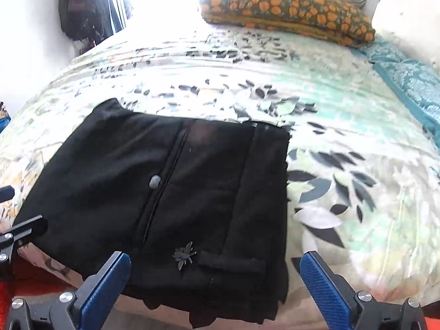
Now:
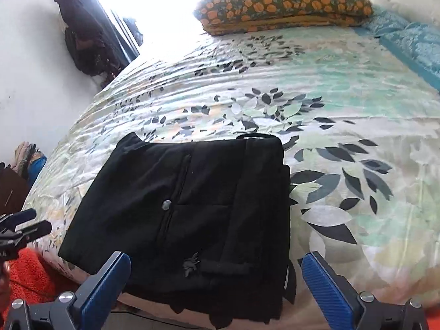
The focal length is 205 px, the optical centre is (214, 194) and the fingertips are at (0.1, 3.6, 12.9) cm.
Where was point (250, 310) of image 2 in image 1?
[242, 310]
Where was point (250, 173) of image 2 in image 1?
[258, 162]
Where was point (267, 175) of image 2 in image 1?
[277, 167]
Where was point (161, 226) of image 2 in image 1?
[145, 207]
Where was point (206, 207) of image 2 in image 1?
[204, 191]
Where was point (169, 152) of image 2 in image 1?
[158, 124]
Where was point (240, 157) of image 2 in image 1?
[247, 143]
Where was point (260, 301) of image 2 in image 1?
[253, 300]
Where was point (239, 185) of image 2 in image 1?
[248, 171]
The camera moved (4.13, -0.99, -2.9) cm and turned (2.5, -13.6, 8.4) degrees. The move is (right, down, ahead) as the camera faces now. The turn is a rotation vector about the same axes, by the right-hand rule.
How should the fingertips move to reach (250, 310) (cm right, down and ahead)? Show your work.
In image 1: (242, 310)
Lens distortion: large, but it has little effect on this depth
Without the rotation = (242, 310) rotated by (-2.5, 13.6, -8.4) degrees = (315, 322)
Disparity in x = 315 - 250 = 65 px
Pixels from centre = 315 - 214 = 101 px
Depth = (focal length * move right - pixels from centre * move ahead) / disparity = (205 * 4.13 - 101 * (-2.9)) / 65 = (846.65 - (-292.9)) / 65 = 1139.55 / 65 = 17.5 cm
Right of the camera: about 3.5 cm
Down from the camera: about 11.3 cm
Offset = (right, down, depth) - fingertips = (3.5, 11.3, 17.5) - (0.1, 3.6, 12.9) = (3.4, 7.7, 4.6) cm
Would closing now pinch that exact spot? no
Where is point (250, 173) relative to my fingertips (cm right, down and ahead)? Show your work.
In image 1: (258, 162)
Lens distortion: small
Without the rotation = (258, 162) rotated by (-2.5, 13.6, -8.4) degrees = (307, 159)
Disparity in x = 307 - 250 = 57 px
Pixels from centre = 307 - 214 = 93 px
Depth = (focal length * move right - pixels from centre * move ahead) / disparity = (205 * 4.13 - 93 * (-2.9)) / 57 = (846.65 - (-269.7)) / 57 = 1116.35 / 57 = 19.6 cm
Right of the camera = (x - centre x) * depth / focal length = (250 - 214) * 19.6 / 205 = 3.4 cm
Down from the camera = (y - centre y) * depth / focal length = (173 - 194) * 19.6 / 205 = -2.0 cm
Offset = (right, down, depth) - fingertips = (3.4, -2.0, 19.6) - (0.1, 3.6, 12.9) = (3.3, -5.6, 6.7) cm
Would closing now pinch that exact spot? no
